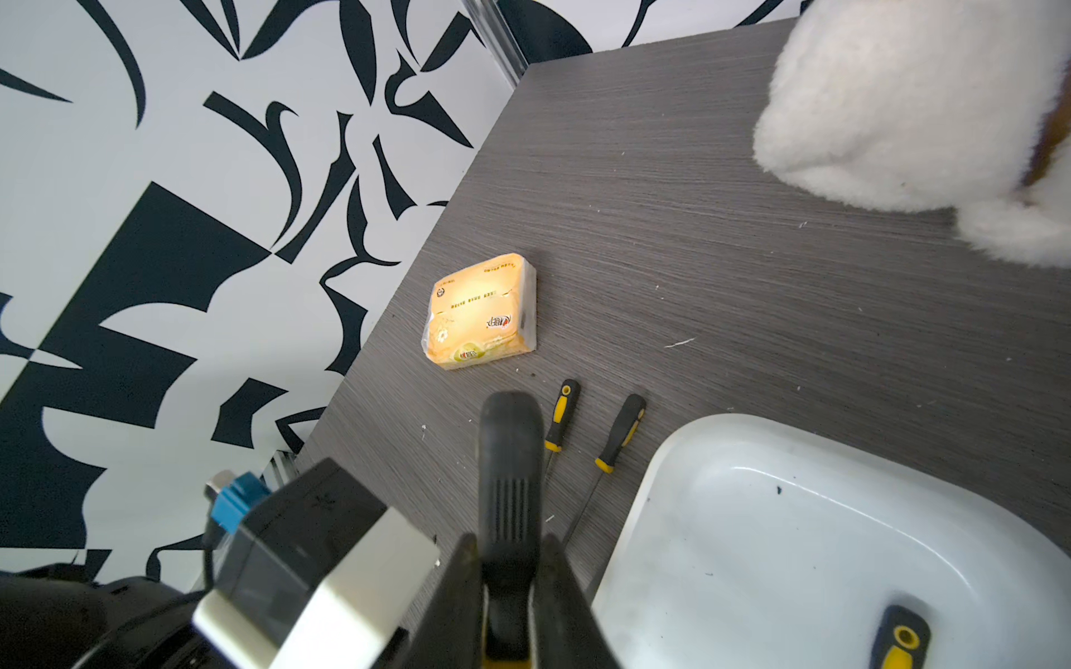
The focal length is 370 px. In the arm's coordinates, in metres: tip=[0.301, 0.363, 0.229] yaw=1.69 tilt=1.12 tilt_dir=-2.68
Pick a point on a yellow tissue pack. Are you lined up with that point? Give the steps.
Yellow tissue pack: pixel (481, 310)
Going straight down, the gripper lands at: (702, 573)
Error right in the image ≈ -0.159 m
Error up in the image ≈ 0.227 m
Image right, in the arm's axes = (cos(yaw), sin(yaw)) = (cos(1.69), sin(1.69)) = (-0.119, 0.993)
Image up, in the arm's axes = (-sin(yaw), cos(yaw)) = (-0.993, -0.119)
Move = error right × image right + error up × image up = -0.159 × (-0.119, 0.993) + 0.227 × (-0.993, -0.119) = (-0.206, -0.185) m
New position = tip + move = (0.301, 0.363) + (-0.206, -0.185) = (0.095, 0.178) m
Length of the move = √((-0.206)² + (-0.185)²) = 0.277 m
Lined up (within 0.02 m)? 0.277 ≥ 0.02, so no
